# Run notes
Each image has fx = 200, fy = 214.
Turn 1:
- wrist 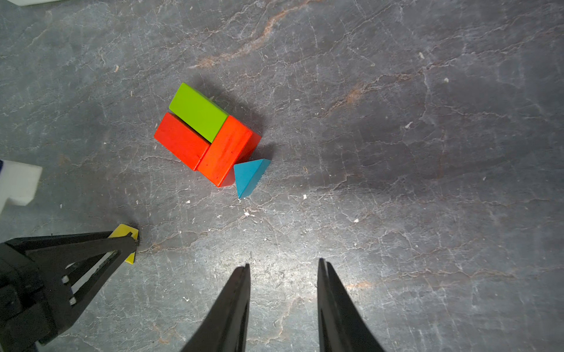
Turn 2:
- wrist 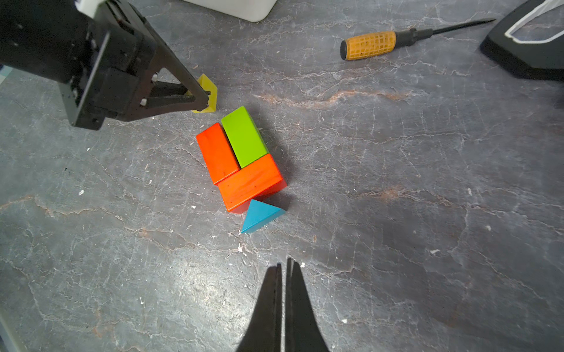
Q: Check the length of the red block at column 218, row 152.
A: 58 millimeters.
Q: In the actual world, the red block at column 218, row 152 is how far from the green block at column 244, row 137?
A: 31 millimeters.
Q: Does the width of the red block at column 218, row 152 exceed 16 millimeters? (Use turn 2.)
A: Yes.
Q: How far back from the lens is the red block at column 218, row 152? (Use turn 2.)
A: 205 millimeters.
